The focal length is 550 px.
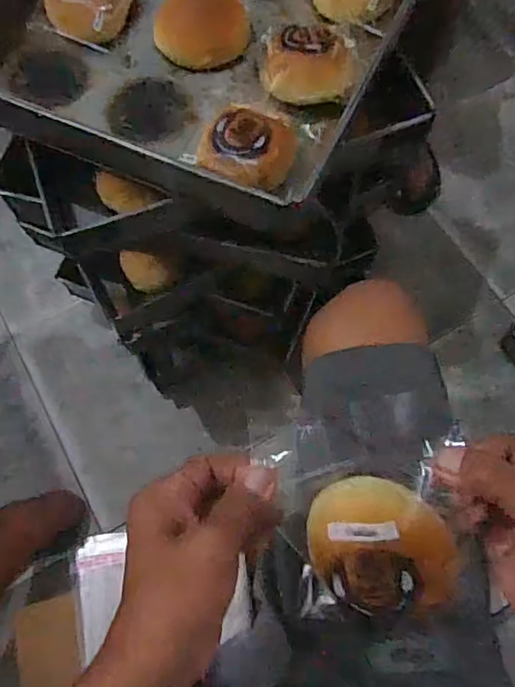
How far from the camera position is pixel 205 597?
0.957 ft

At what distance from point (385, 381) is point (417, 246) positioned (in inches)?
26.66

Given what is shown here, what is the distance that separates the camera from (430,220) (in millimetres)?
1061

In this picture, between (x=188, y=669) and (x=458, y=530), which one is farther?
(x=458, y=530)

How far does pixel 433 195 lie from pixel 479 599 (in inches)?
34.25

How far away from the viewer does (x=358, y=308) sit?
0.472 metres

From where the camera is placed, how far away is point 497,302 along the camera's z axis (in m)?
0.996

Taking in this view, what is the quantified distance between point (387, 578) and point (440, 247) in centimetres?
83.2

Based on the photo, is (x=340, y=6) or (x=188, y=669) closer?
(x=188, y=669)

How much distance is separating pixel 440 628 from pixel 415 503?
10.7 cm

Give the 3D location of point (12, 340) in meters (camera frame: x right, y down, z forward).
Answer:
(-0.453, -0.005, 1.010)

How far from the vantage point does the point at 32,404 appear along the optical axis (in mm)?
968

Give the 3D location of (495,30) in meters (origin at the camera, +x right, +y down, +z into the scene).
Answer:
(0.557, -0.731, 1.320)

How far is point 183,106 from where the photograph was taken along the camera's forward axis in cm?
58.1

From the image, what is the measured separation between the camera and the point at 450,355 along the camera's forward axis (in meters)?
1.032

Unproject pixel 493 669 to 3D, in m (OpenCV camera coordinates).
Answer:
(0.151, 0.210, 0.356)

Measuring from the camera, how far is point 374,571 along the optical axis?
1.080 ft

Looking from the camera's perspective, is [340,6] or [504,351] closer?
[340,6]

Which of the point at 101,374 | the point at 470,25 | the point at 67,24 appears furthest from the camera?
the point at 470,25

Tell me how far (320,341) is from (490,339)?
2.087ft

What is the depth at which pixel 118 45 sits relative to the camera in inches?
23.92

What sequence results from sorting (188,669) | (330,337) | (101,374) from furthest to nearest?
(101,374), (330,337), (188,669)

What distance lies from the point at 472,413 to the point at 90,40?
821 millimetres
